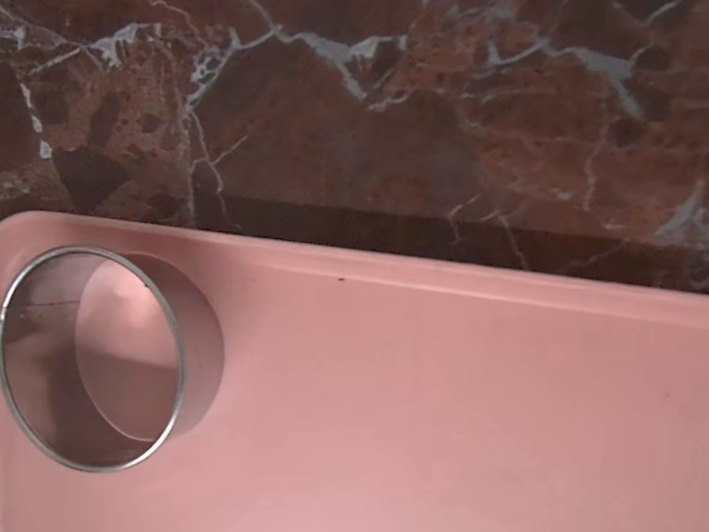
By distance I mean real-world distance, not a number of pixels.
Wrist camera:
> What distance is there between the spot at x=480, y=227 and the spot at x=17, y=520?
Approximately 218 mm.
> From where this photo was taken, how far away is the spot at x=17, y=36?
The camera is 247 mm from the spot at x=17, y=36.
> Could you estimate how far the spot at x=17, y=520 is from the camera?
Approximately 246 mm.
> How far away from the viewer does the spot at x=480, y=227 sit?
I'd say 209 mm.
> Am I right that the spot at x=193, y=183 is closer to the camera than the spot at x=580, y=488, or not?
No
